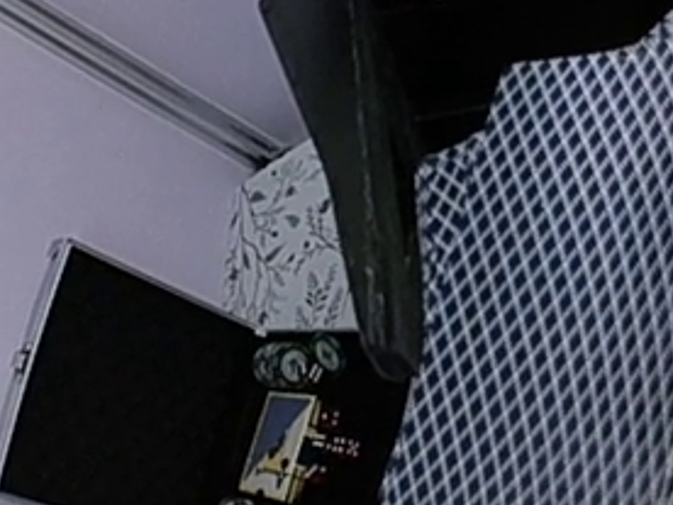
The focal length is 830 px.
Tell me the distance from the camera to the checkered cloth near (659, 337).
Depth: 109 millimetres.
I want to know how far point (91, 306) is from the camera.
It's 635 millimetres away.
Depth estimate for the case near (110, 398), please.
Roughly 641 millimetres from the viewpoint.
